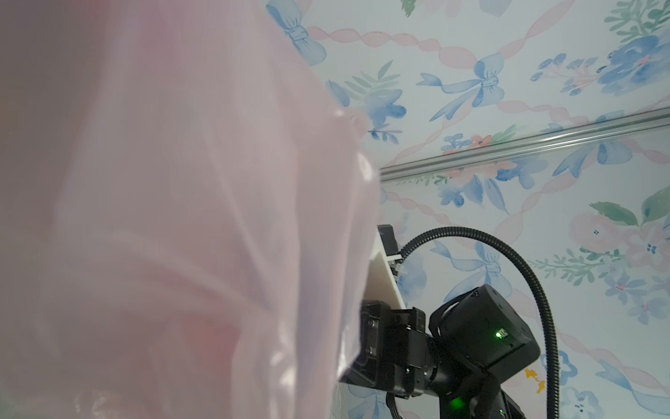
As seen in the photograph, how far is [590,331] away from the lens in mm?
721

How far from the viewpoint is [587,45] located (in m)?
0.643

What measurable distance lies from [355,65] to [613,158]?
65.9cm

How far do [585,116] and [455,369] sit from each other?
766 millimetres

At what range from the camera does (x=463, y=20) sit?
0.576 metres

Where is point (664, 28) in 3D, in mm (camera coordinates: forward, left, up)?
(626, -558, 287)

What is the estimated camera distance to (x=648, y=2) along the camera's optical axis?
0.579 meters

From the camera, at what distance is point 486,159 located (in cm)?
90.6

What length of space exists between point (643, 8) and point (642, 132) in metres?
0.348

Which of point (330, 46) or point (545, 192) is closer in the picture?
point (330, 46)

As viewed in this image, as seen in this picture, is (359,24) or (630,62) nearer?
(359,24)

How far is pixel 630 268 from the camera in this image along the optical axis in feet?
2.433

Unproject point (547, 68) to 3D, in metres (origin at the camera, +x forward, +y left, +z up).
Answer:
(0.683, -0.411, 0.257)

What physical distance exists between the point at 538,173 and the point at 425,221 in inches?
11.45

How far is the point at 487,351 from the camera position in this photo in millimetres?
297

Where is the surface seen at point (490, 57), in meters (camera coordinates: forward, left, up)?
(0.651, -0.290, 0.268)

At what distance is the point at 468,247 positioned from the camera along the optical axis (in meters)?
0.862

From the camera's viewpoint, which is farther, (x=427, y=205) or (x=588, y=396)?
(x=427, y=205)

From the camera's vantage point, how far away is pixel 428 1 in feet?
1.771

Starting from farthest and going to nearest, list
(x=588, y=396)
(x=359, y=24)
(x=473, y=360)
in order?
(x=588, y=396)
(x=359, y=24)
(x=473, y=360)

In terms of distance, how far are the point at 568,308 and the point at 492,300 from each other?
0.597m

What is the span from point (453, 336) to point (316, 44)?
1.653ft

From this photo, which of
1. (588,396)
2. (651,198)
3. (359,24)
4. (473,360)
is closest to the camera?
(473,360)
